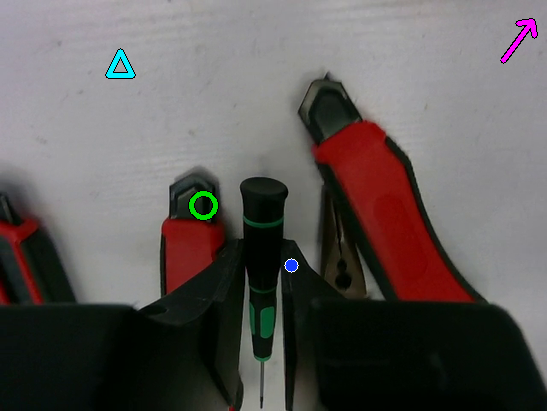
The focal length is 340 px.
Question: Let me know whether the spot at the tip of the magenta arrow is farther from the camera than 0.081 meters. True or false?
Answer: true

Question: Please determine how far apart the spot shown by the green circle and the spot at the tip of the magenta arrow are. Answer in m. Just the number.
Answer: 0.138

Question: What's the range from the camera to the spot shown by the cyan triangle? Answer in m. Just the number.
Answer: 0.122

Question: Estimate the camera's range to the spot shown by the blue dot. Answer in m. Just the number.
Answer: 0.109

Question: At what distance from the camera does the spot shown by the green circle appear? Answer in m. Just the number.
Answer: 0.140

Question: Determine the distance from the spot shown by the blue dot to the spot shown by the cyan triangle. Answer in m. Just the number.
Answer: 0.096

